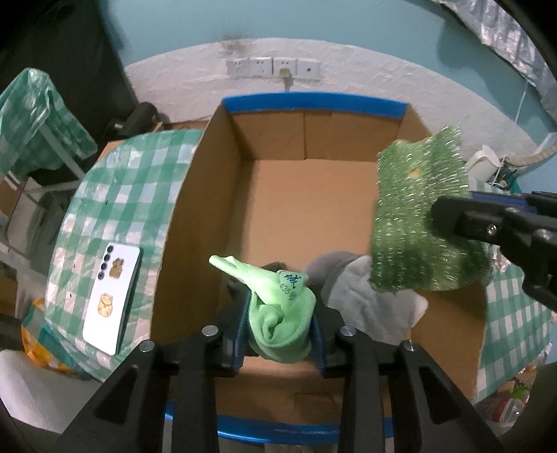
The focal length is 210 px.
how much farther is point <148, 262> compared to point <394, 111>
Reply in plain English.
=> Point <148, 262> sits 0.064 m further back.
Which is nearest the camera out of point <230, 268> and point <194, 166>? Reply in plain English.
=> Point <230, 268> is the nearer one.
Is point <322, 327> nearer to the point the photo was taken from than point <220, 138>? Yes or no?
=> yes
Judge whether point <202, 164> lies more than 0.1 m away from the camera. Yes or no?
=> yes
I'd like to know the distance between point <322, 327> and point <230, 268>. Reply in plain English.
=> I get 0.063 m.
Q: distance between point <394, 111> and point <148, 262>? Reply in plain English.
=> My estimate is 0.371 m.
